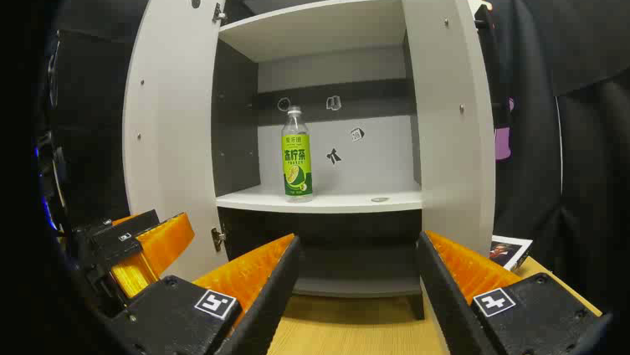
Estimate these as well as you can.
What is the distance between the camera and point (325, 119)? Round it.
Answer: Its depth is about 76 cm.
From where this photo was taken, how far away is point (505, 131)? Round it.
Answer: About 74 cm.
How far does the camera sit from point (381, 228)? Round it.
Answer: 77 cm from the camera.
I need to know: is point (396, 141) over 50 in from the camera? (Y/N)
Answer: N
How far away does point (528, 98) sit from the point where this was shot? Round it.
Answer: I'd say 67 cm.
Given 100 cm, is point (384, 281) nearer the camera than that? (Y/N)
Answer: Y
